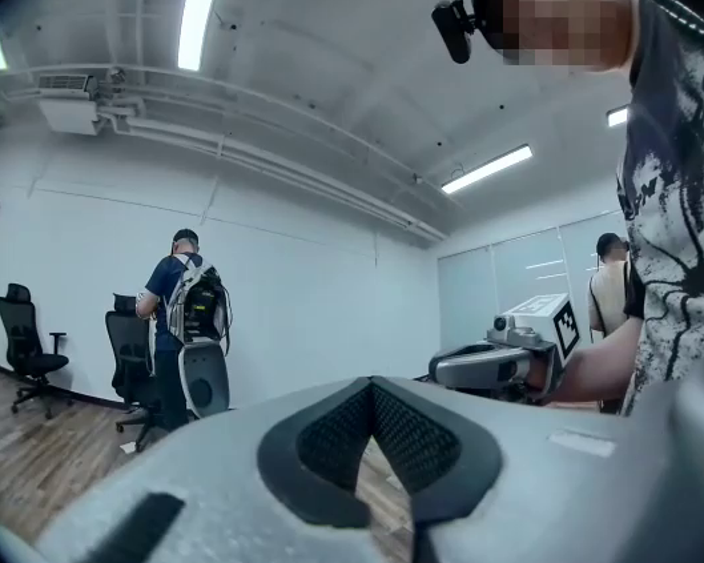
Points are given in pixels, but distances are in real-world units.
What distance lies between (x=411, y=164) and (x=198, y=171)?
3.259 m

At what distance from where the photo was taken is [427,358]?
145.44 inches

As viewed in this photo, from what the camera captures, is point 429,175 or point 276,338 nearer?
point 276,338

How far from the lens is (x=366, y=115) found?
2.316m

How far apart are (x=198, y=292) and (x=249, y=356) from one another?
4.388 feet

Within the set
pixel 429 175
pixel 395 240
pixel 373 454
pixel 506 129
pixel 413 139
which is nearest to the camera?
pixel 373 454

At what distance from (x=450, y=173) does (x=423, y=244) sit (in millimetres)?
1598

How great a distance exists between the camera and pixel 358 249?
3181 millimetres

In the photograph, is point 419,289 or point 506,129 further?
point 419,289

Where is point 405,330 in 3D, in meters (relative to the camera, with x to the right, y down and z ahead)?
(0.950, 0.890, 3.465)

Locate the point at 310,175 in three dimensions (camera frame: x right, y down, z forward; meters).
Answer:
(-0.502, -1.263, 2.205)

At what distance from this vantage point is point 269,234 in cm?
242.4

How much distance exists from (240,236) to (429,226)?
115.40 inches

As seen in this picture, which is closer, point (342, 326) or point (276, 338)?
point (276, 338)

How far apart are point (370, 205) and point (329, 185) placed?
2.242 feet

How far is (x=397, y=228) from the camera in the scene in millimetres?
3784

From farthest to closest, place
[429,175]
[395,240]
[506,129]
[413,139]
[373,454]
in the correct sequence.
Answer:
[395,240], [429,175], [413,139], [506,129], [373,454]

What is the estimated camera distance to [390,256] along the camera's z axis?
3542 millimetres

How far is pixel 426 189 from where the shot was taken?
3.403 m

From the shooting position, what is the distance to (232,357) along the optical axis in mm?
1989

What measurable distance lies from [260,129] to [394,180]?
6.957 ft

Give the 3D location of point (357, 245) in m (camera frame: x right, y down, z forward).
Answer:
(0.083, -0.578, 3.175)

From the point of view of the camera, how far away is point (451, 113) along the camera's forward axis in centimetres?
207.2
